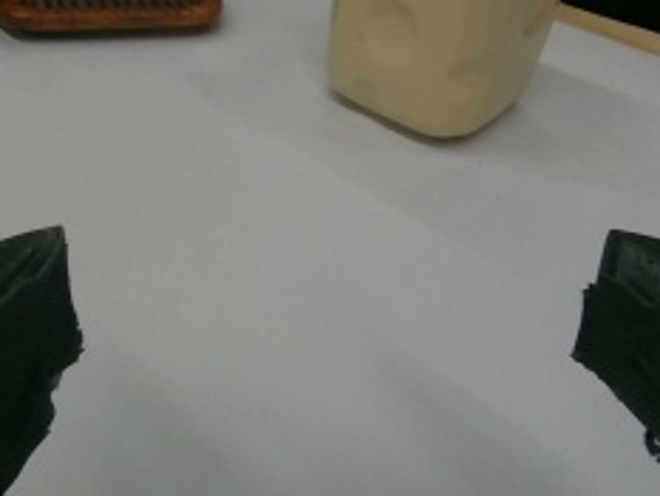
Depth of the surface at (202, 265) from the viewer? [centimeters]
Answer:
21.3 centimeters
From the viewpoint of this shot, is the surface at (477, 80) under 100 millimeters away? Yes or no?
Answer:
No
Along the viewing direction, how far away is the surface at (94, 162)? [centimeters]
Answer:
24.9 centimeters
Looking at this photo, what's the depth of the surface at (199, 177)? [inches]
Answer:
9.8 inches
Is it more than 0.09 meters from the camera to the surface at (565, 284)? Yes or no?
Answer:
Yes
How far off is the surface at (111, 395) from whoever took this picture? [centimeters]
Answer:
17.1 centimeters
